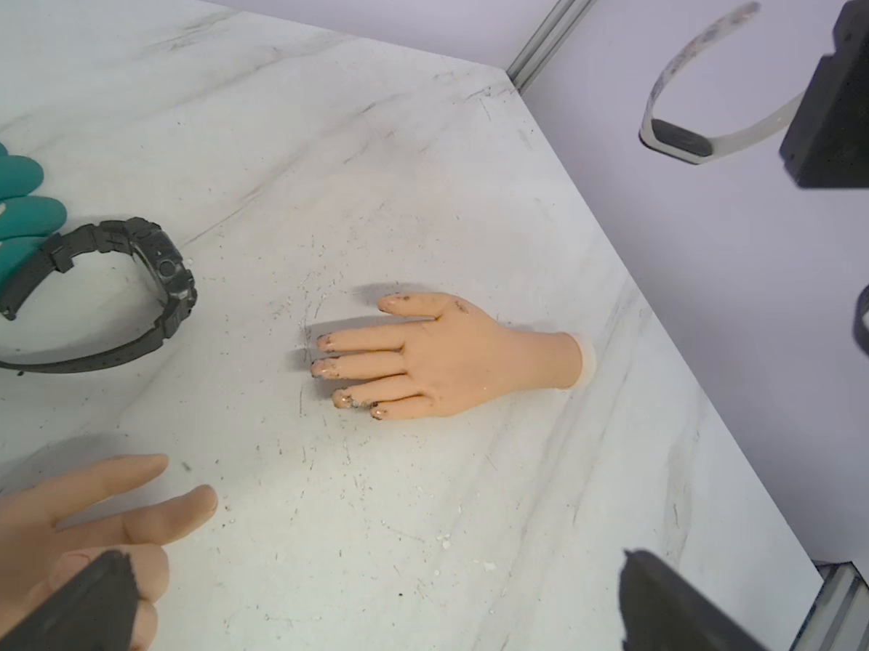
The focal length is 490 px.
Prompt: How far to the left or right of where the gripper is pointing is the black watch in centimeters? No need to be exact. Count left as positive.
Response: 14

Prompt: Looking down the gripper's axis, how far ahead of the tips is the black watch in centimeters? No need to be exact.
Response: 20

